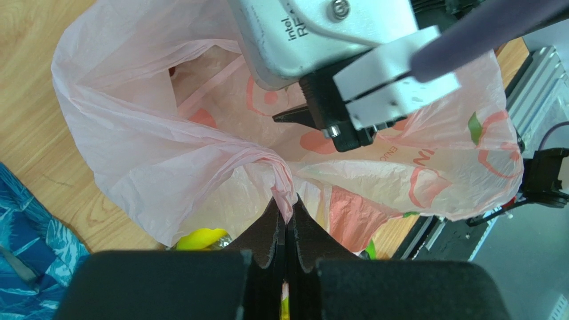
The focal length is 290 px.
Operator: Tell which is farther away: the spot at 277,142 or the spot at 529,304. Reply in plain English.
Robot: In terms of distance to the camera, between the spot at 277,142 and the spot at 529,304 the larger belongs to the spot at 529,304.
Operator: How far away does the spot at 15,147 sit from the point where this was shot? Reply in plain English.
Robot: From the lens, the spot at 15,147 is about 273 mm away.
Operator: So how far away from us is the spot at 50,126 in this picture? Reply in plain English.
Robot: The range from the camera to the spot at 50,126 is 282 mm.
Operator: How far are the spot at 15,147 and the spot at 240,131 from each other? Reply in plain English.
Robot: The Euclidean distance from the spot at 15,147 to the spot at 240,131 measures 220 mm.
Operator: depth check: the spot at 240,131 vs the spot at 552,70, which is farther
Reply in plain English.
Robot: Of the two, the spot at 240,131 and the spot at 552,70, the farther is the spot at 552,70.
